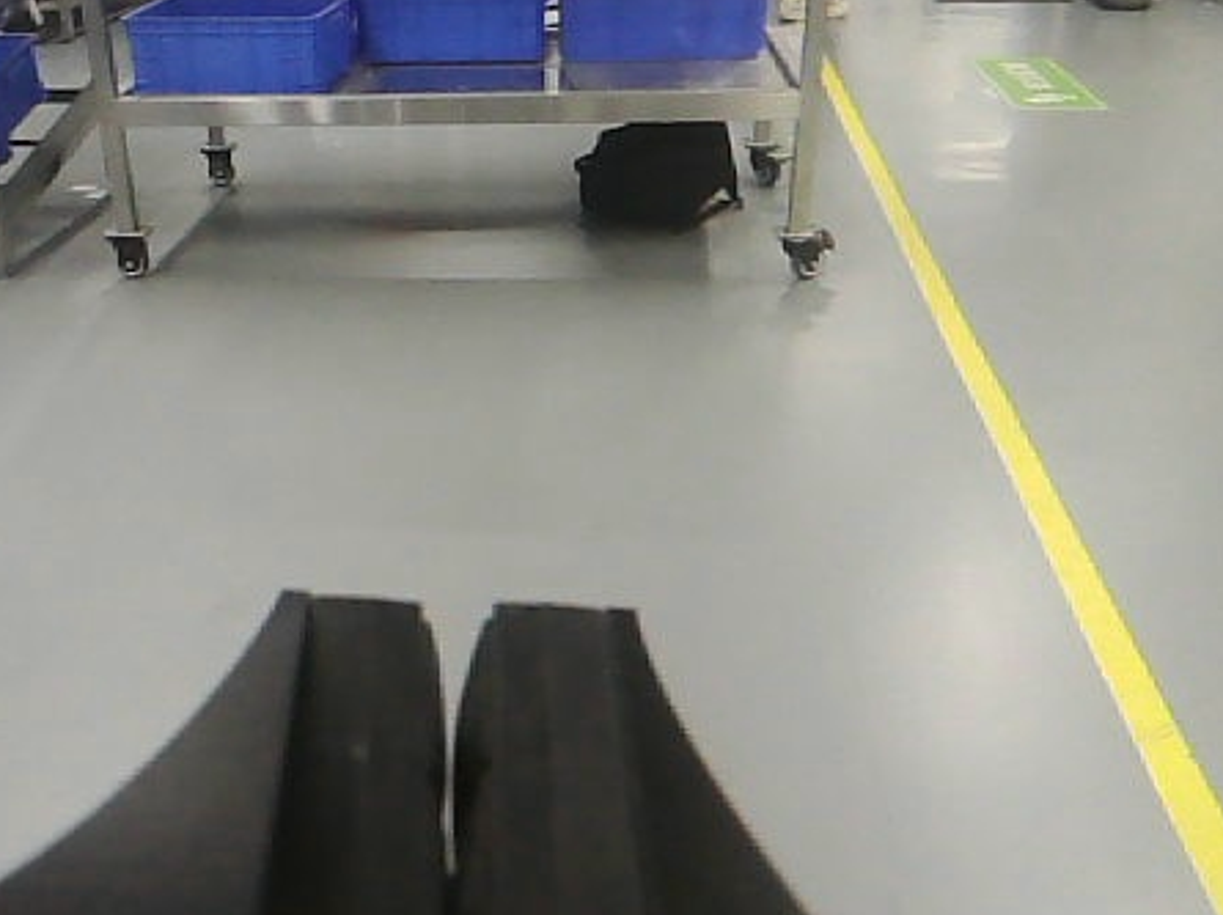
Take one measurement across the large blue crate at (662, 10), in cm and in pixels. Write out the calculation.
Actual size ≈ 41.8 cm
Edge pixels: (562, 10), (765, 10)
Apparent size = 765 - 562 = 203 px
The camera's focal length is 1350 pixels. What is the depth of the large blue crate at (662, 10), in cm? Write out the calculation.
Distance = focal length × actual size / apparent size = 1350 × 41.8 / 203 = 278.0 cm
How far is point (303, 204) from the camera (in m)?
3.21
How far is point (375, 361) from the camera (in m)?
2.39
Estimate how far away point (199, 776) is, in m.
0.09
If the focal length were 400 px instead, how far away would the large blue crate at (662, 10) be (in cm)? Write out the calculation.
Distance = focal length × actual size / apparent size = 400 × 41.8 / 203 = 82.4 cm
